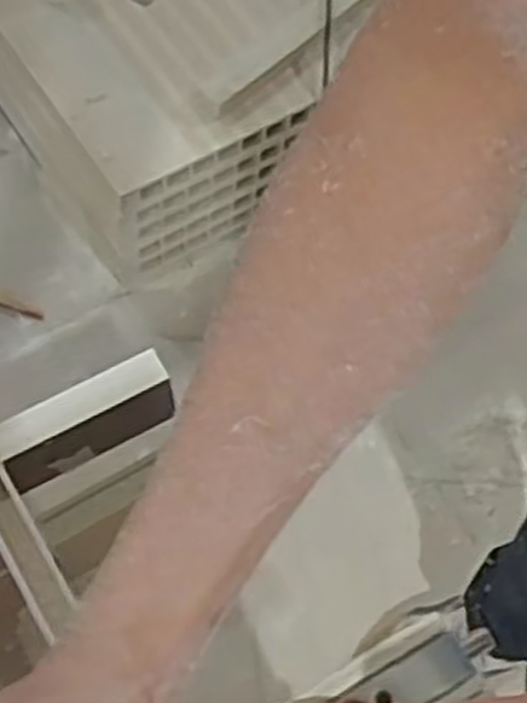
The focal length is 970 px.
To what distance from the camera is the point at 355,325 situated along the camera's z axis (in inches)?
13.69

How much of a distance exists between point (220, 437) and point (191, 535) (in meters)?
0.04

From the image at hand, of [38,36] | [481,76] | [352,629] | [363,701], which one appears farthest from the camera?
[38,36]

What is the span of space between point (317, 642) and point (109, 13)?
0.91 metres

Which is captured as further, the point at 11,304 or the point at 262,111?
the point at 11,304

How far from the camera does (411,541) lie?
1279 millimetres

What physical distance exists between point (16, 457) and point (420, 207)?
0.73 m

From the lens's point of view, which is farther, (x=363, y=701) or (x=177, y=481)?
(x=363, y=701)

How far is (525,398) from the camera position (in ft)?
4.53

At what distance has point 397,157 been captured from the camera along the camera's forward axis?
1.114ft

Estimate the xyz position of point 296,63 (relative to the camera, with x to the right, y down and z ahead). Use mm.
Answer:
(43, -382, 1307)

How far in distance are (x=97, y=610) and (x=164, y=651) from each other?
28 mm

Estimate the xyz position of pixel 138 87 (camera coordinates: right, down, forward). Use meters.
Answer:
(-0.166, -0.348, 1.283)

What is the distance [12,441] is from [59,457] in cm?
7.9

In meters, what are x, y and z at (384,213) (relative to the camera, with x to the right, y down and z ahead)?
(0.042, -0.048, 0.343)

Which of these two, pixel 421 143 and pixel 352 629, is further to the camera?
pixel 352 629

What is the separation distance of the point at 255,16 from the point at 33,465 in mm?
716

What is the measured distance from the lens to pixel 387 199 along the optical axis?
342 millimetres

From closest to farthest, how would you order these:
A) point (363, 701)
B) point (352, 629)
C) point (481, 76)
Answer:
point (481, 76) → point (363, 701) → point (352, 629)

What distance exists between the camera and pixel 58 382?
136.2 centimetres

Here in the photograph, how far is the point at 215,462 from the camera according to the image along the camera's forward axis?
338mm

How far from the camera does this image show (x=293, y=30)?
1.33 meters

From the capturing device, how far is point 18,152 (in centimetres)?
155.4
